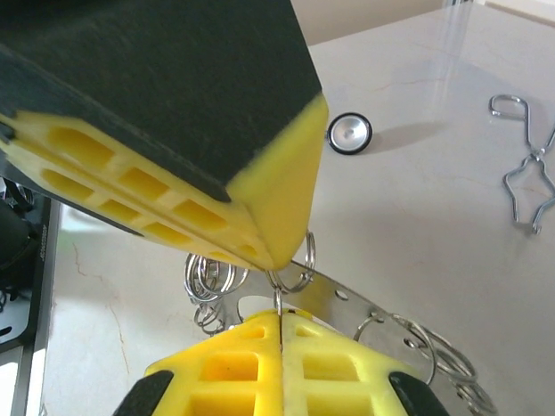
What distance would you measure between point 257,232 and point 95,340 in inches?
9.49

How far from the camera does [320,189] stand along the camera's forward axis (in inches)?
13.05

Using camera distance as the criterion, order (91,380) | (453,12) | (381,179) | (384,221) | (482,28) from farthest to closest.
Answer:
(453,12) > (482,28) > (381,179) > (384,221) > (91,380)

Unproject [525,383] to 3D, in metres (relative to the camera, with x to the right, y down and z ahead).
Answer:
(0.142, 0.101, 0.199)

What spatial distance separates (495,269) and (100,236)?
0.330m

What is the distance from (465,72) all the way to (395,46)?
0.399ft

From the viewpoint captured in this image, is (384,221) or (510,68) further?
(510,68)

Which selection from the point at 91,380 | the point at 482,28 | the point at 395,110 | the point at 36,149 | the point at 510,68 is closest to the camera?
the point at 36,149

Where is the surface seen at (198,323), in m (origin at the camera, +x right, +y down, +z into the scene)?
(-0.057, 0.083, 0.249)

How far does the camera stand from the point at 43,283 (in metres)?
0.292

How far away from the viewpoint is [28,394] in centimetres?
23.1

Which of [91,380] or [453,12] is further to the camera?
[453,12]

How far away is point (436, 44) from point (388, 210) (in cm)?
35.6

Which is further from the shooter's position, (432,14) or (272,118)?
(432,14)

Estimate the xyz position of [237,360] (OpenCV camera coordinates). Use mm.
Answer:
(-8, 31, 72)

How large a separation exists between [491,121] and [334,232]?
226 mm

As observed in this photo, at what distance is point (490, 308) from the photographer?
0.232 metres

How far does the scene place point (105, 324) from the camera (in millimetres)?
258

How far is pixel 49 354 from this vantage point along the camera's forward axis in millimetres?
247

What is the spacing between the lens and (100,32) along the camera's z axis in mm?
46

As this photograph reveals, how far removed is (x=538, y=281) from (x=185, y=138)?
0.278 metres

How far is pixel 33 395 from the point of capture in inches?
9.04

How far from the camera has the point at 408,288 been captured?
0.818 feet
